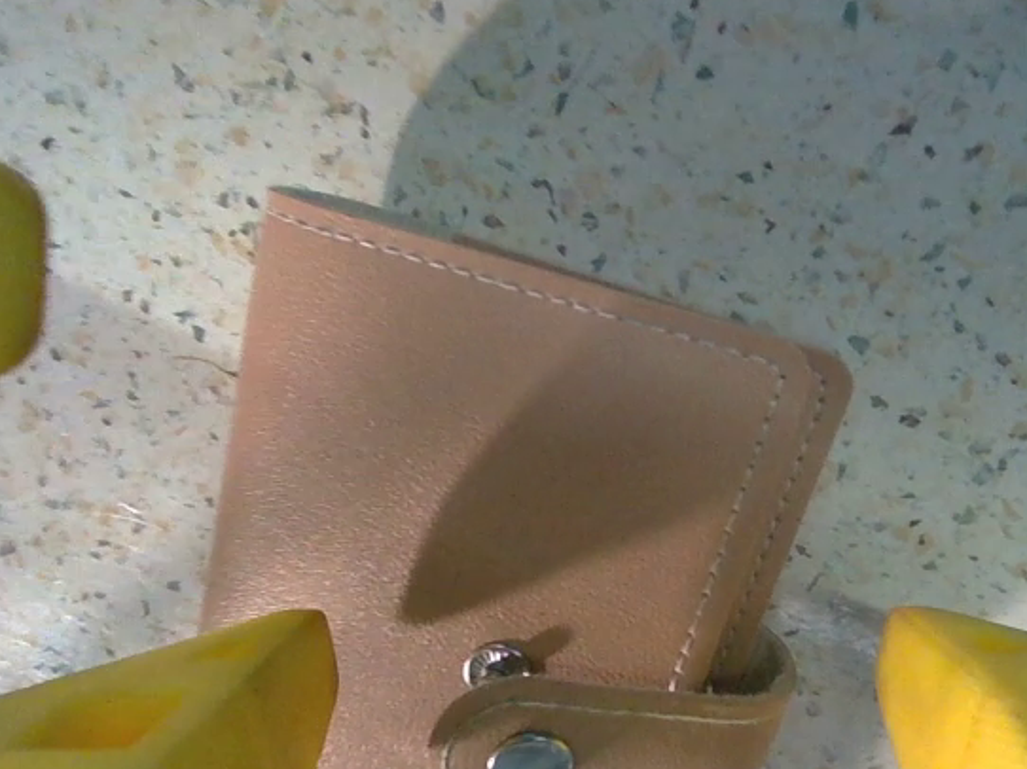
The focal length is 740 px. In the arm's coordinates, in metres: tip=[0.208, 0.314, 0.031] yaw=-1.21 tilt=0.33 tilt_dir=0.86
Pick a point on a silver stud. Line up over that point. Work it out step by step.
Silver stud: pixel (535, 762)
Where the gripper would land: (605, 648)
Gap right in the picture ≈ -0.007 m
Gap up in the picture ≈ -0.010 m
Picture right, in the arm's axes = (cos(yaw), sin(yaw)) = (cos(-1.21), sin(-1.21)) = (0.353, -0.936)
Picture up, in the arm's axes = (-sin(yaw), cos(yaw)) = (0.936, 0.353)
Move = gap right × picture right + gap up × picture up = -0.007 × (0.353, -0.936) + (-0.010) × (0.936, 0.353) = (-0.012, 0.003) m
New position = tip + move = (0.208, 0.314) + (-0.012, 0.003) = (0.196, 0.317) m
Length of the move = √((-0.012)² + 0.003²) = 0.012 m
Lined up before moving (within 0.02 m)? 0.012 < 0.02, so yes
